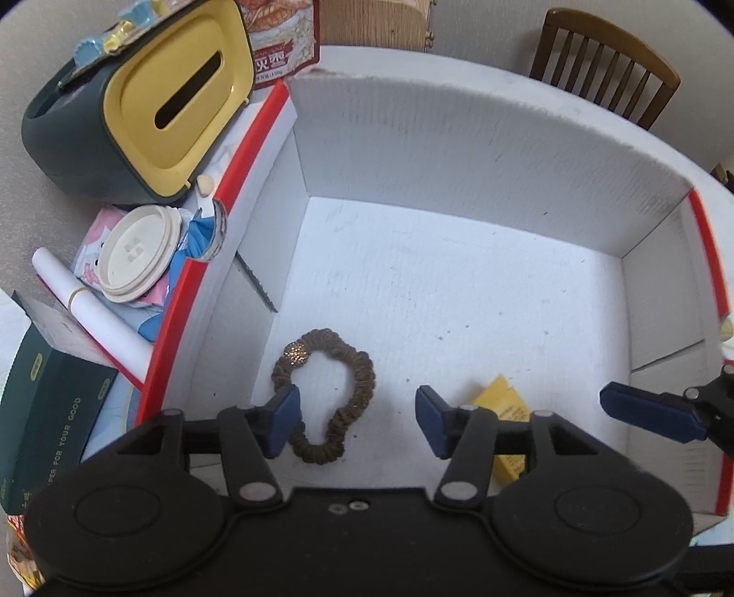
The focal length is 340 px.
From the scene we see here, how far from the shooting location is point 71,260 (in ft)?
0.929

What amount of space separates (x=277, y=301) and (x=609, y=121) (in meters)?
0.467

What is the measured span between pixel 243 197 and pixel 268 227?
43 millimetres

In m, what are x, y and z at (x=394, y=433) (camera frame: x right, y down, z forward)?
(0.020, 0.072, 0.197)

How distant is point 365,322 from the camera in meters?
0.224

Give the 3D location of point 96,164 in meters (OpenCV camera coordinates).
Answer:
(-0.190, -0.107, 0.173)

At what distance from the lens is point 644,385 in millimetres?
181

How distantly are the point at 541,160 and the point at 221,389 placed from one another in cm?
22.7

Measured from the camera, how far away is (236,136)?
0.284 metres

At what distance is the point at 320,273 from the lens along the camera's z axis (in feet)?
0.774

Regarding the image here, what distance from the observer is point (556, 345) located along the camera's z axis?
0.215 metres

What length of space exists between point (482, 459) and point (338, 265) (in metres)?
0.185

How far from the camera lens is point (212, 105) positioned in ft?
0.801

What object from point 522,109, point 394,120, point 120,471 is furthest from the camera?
point 394,120

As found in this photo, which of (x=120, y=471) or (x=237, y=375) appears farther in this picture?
(x=237, y=375)

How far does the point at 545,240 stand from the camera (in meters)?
0.242

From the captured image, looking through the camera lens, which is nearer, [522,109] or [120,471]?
[120,471]

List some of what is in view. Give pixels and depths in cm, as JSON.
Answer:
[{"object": "brown scrunchie", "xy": [321, 395], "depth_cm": 20.6}]
